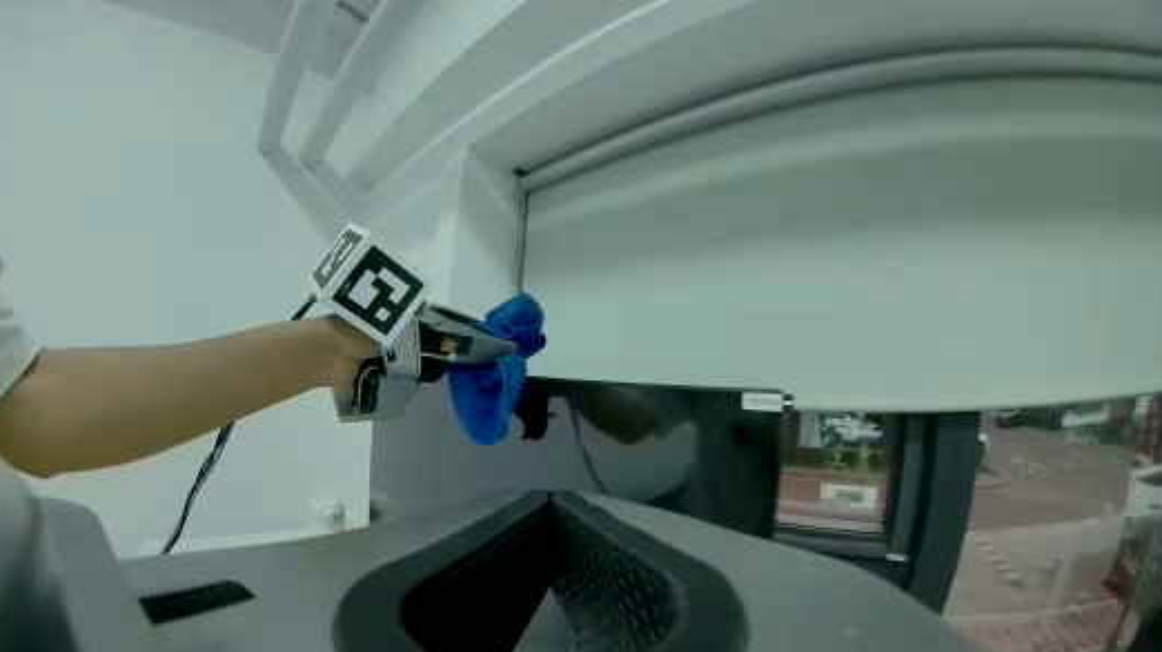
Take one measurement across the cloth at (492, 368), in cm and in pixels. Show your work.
Actual size ≈ 15.6 cm
Endpoints: (466, 434), (523, 294)
Size in pixels = sqrt((523 - 466)^2 + (434 - 294)^2) = 151 px
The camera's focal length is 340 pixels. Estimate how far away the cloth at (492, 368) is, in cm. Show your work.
Depth = focal length * actual size / size in pixels = 340 * 15.6 / 151 = 35.1 cm
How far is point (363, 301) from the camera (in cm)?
23.8
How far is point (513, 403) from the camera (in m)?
0.318
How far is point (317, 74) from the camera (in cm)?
126.1
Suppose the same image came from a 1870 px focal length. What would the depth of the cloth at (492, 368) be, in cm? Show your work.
Depth = focal length * actual size / size in pixels = 1870 * 15.6 / 151 = 193.2 cm
